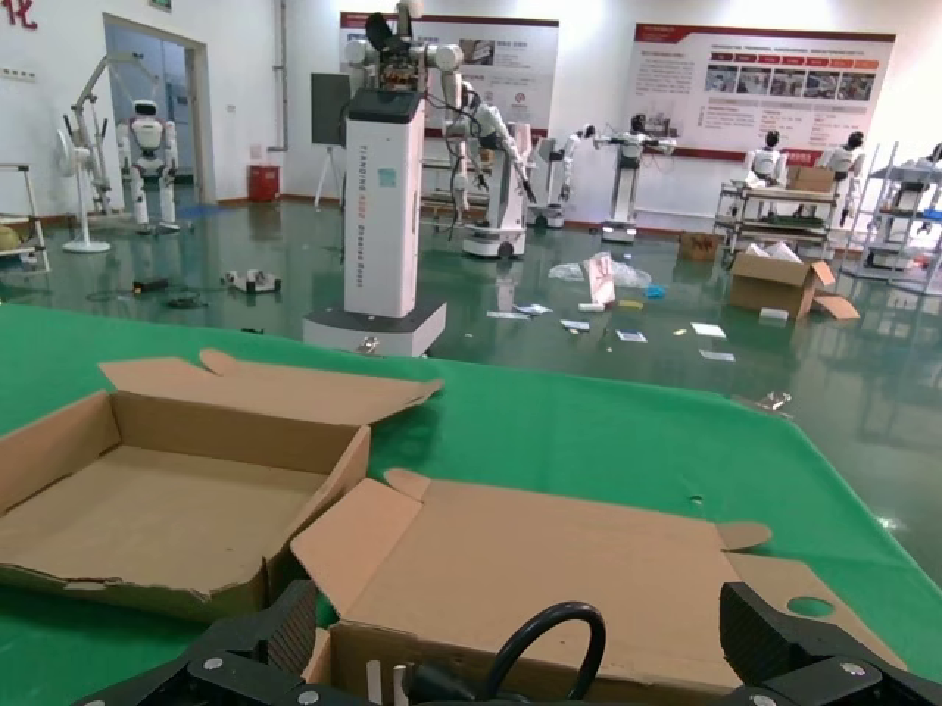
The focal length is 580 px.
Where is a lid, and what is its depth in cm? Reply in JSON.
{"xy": [280, 390], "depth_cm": 62.0}
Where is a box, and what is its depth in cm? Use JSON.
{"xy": [162, 493], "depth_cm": 46.4}
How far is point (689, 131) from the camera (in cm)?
641.2
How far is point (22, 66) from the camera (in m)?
4.71
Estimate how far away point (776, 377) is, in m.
3.23
